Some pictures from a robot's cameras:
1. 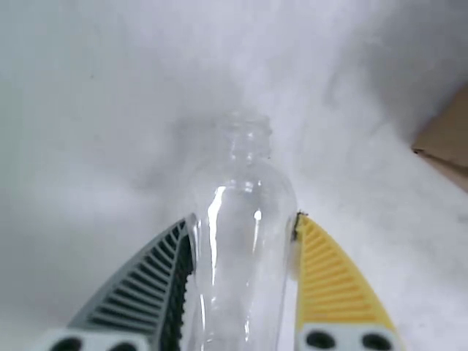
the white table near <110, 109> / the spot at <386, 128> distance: 10.4cm.
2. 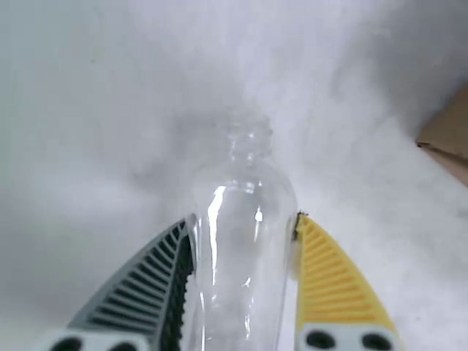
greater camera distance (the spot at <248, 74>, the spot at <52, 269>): The spot at <52, 269>.
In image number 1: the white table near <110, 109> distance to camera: 12.4cm.
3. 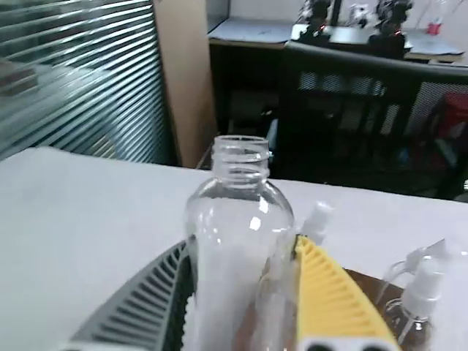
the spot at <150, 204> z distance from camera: 42.4cm.
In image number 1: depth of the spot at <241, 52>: 11.6cm.
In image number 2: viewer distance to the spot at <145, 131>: 11.7cm.
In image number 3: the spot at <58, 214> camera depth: 39.9cm.
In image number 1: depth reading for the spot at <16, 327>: 16.7cm.
